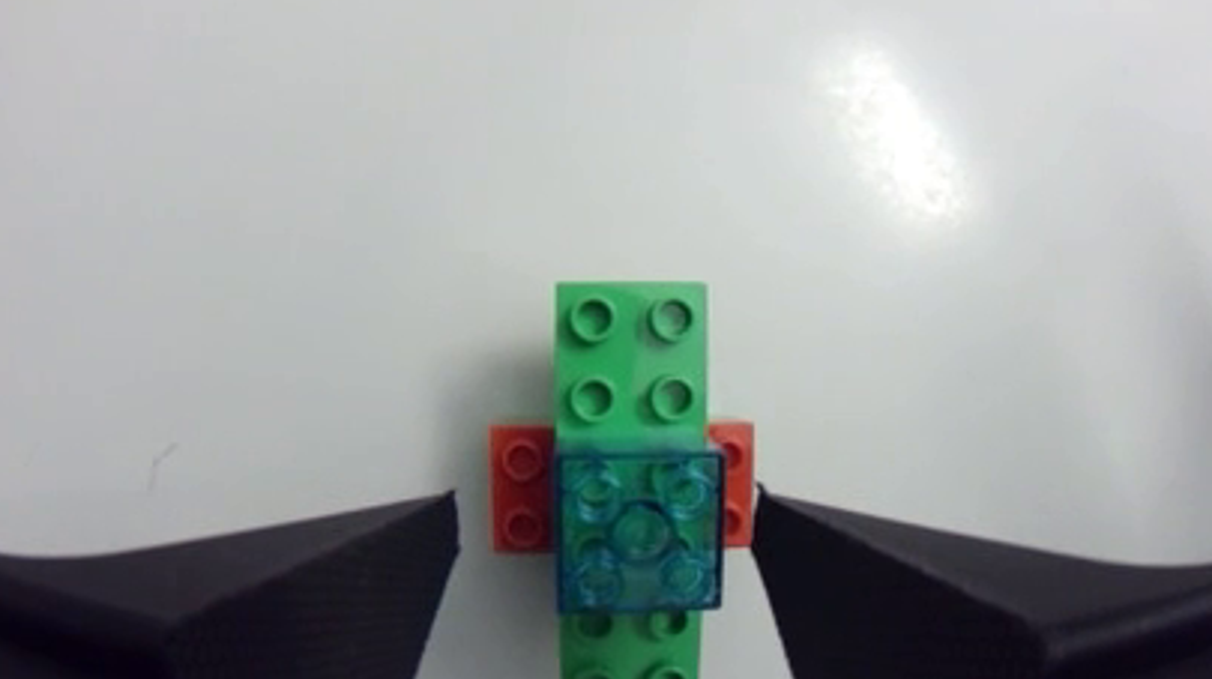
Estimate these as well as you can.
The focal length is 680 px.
I'm about to grab the translucent blue brick seen at (641, 501). How wide is it in cm? Digits only.
2.8
Compare the small green brick seen at (626, 653) with the translucent blue brick seen at (641, 501): which one is closer to the camera?
translucent blue brick
